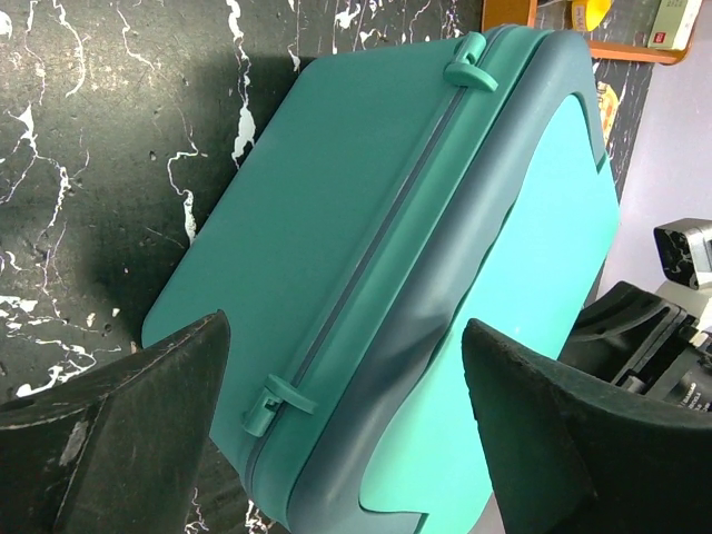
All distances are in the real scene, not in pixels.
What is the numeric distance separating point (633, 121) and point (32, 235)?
0.790m

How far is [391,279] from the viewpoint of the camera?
0.476 ft

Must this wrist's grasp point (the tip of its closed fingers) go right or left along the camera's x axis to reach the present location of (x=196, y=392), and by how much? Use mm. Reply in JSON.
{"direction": "left", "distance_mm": 40}

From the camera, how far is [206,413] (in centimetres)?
12.9

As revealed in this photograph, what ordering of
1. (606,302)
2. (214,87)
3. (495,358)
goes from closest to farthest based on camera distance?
(495,358) → (214,87) → (606,302)

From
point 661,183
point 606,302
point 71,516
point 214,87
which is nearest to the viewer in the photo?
point 71,516

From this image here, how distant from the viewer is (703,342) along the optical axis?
9.90 inches

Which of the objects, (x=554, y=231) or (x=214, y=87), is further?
(x=214, y=87)

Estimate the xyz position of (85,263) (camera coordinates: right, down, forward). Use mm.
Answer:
(-126, -3, 208)

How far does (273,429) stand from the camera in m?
0.140

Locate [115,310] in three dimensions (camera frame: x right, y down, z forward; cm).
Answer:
(-12.0, 2.1, 22.3)

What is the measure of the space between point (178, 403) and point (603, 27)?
2.030ft

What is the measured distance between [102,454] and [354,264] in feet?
0.321

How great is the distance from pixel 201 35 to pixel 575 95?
0.572 feet

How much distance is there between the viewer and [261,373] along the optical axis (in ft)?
0.514

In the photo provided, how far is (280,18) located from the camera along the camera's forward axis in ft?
0.787

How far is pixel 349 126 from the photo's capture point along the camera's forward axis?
19.6cm

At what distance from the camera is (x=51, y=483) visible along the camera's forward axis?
63mm

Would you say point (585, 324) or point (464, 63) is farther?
point (585, 324)

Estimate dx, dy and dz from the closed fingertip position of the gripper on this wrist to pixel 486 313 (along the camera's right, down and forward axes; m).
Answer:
(0.055, -0.002, 0.017)

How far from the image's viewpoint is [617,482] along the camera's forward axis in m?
0.063

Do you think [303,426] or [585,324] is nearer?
[303,426]

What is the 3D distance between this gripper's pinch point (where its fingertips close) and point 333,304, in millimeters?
8

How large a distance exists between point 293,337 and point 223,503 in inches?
8.85

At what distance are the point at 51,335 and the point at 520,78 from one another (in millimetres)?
233

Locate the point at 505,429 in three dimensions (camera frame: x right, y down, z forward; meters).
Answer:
(0.039, 0.040, 0.107)

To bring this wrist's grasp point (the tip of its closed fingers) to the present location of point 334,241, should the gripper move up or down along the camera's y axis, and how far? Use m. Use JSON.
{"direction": "up", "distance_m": 0.030}
